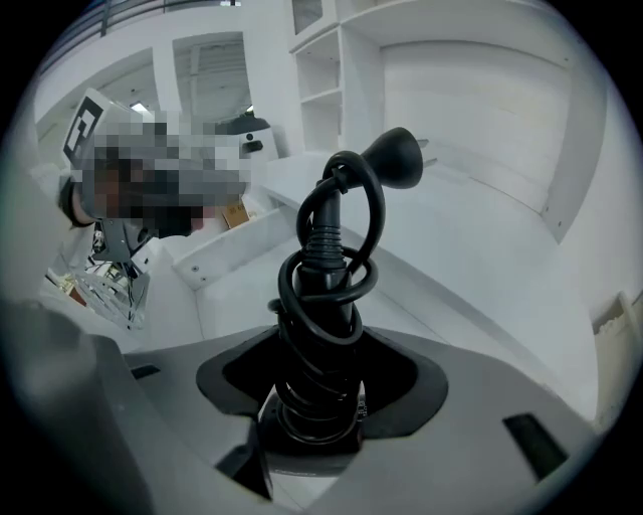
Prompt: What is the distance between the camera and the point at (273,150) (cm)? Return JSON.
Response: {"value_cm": 106.3}

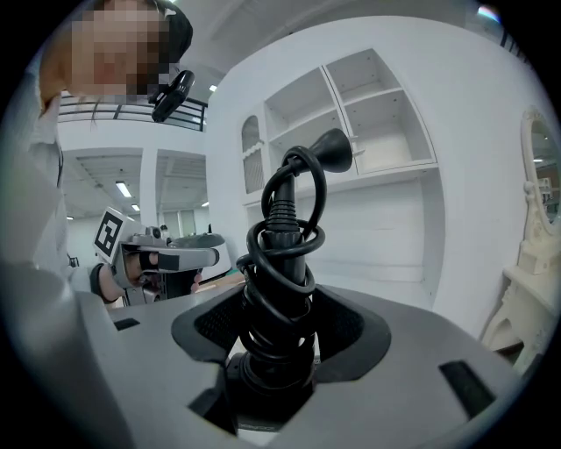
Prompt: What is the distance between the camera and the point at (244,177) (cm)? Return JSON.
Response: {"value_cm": 84.0}

